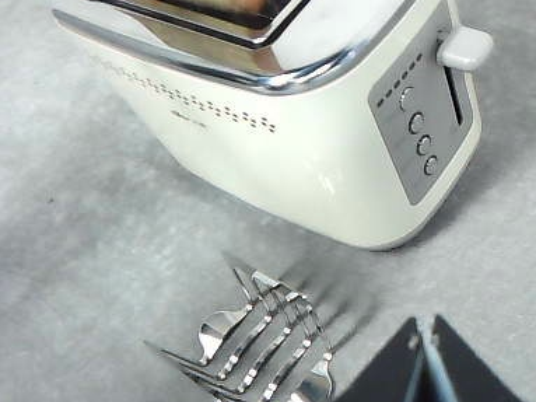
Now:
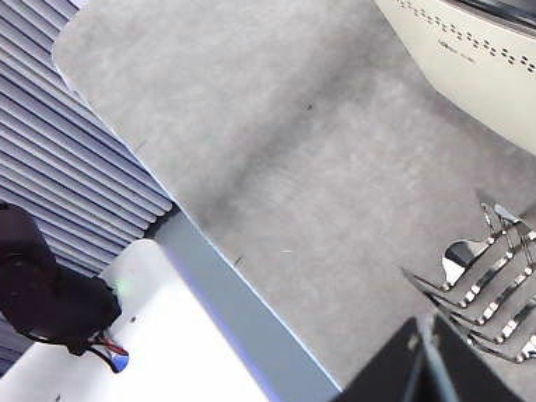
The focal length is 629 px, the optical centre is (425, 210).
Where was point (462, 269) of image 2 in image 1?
[220, 341]
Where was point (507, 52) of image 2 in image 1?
[229, 110]
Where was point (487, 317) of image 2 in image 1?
[248, 383]
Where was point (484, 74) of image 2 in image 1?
[217, 138]
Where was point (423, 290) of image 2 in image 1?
[181, 369]
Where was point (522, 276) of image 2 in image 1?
[281, 337]
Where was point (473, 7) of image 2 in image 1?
[192, 70]
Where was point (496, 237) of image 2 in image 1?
[254, 304]
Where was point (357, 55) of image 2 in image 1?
[105, 145]
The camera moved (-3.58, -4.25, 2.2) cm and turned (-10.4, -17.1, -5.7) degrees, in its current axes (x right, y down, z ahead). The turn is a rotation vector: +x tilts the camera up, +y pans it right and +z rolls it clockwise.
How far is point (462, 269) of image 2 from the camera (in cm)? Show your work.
In image 1: (220, 341)
Lens distortion: small
Corrected for the turn = (220, 341) rotated by (10.4, 17.1, 5.7) degrees = (411, 210)
Disparity in y = 210 - 269 = -59 px
Pixels from centre = 210 - 210 = 0 px
Depth = (focal length × move down - pixels from centre × move ahead) / disparity = (629 × (-4.25) - 0 × 2.2) / (-59) = (-2673.25 - 0) / (-59) = -2673.25 / (-59) = 45.3 cm
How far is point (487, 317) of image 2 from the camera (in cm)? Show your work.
In image 1: (248, 383)
Lens distortion: small
Corrected for the turn = (248, 383) rotated by (10.4, 17.1, 5.7) degrees = (433, 252)
Disparity in y = 252 - 317 = -65 px
Pixels from centre = 252 - 210 = 42 px
Depth = (focal length × move down - pixels from centre × move ahead) / disparity = (629 × (-4.25) - 42 × 2.2) / (-65) = (-2673.25 - 92.4) / (-65) = -2765.65 / (-65) = 42.5 cm
